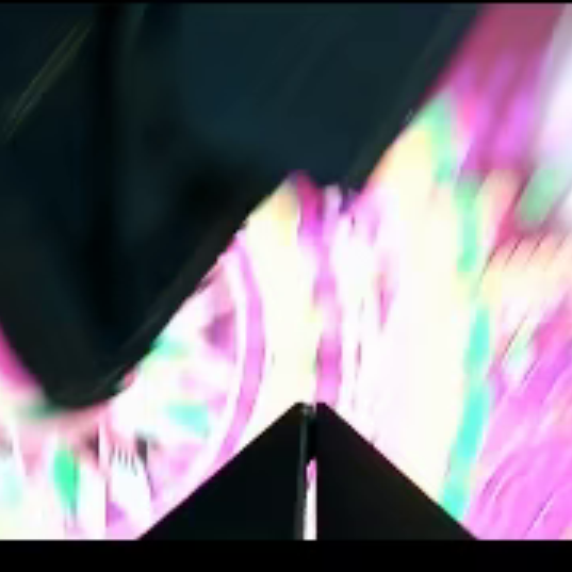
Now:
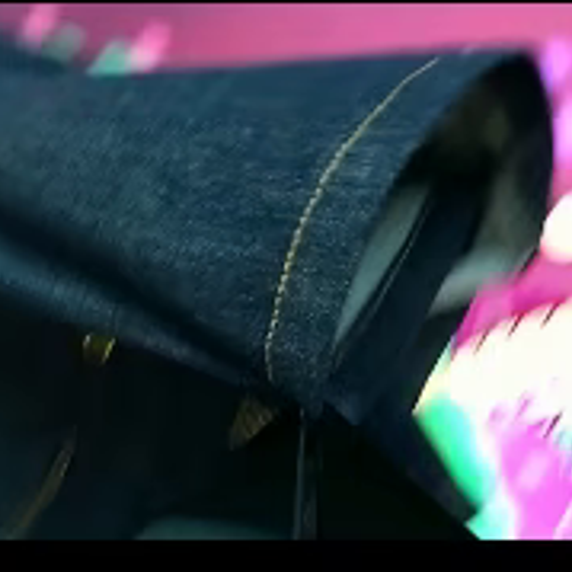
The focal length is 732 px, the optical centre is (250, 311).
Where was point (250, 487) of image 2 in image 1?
on the gripper
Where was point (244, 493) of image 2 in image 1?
on the gripper
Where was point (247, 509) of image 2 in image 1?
on the gripper
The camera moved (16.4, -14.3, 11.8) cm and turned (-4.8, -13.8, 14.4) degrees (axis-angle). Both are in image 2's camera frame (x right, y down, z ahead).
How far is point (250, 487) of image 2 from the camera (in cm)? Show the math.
Match in image 1: it moves with the camera, so can't triangulate
Estimated depth ≈ 12.0 cm
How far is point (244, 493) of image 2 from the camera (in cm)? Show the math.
Match in image 1: it moves with the camera, so can't triangulate
Estimated depth ≈ 11.7 cm
